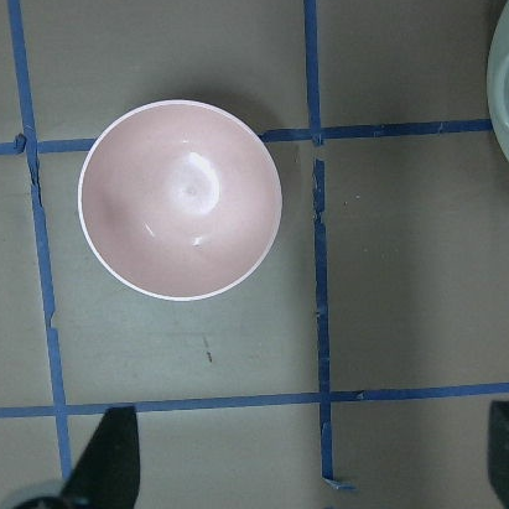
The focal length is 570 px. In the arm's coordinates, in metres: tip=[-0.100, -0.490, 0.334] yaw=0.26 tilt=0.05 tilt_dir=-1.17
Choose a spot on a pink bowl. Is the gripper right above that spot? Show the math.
Pink bowl: at (180, 202)
Going straight down, the gripper lands at: (278, 232)
Offset right in the image ≈ -0.081 m
Offset up in the image ≈ 0.016 m
Image right, in the arm's axes = (cos(yaw), sin(yaw)) = (cos(0.26), sin(0.26)) = (0.966, 0.257)
Image up, in the arm's axes = (-sin(yaw), cos(yaw)) = (-0.257, 0.966)
Move = offset right × image right + offset up × image up = -0.081 × (0.966, 0.257) + 0.016 × (-0.257, 0.966) = (-0.082, -0.005) m
New position = tip + move = (-0.100, -0.490) + (-0.082, -0.005) = (-0.182, -0.495) m
Length of the move = √((-0.082)² + (-0.005)²) = 0.082 m
Lined up (within 0.02 m)? 0.082 ≥ 0.02, so no
